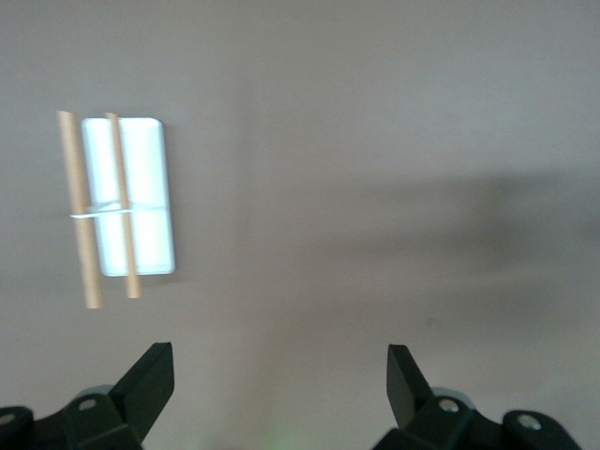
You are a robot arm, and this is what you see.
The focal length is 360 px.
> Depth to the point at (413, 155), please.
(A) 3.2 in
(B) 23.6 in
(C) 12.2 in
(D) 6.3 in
B
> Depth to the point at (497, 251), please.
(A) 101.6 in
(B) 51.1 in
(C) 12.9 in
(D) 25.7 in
D
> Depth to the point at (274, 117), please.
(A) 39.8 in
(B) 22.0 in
B
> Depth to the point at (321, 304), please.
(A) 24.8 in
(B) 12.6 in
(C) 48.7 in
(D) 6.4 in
A
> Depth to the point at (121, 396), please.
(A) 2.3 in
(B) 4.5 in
B
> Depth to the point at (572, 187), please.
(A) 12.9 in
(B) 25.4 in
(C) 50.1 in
B
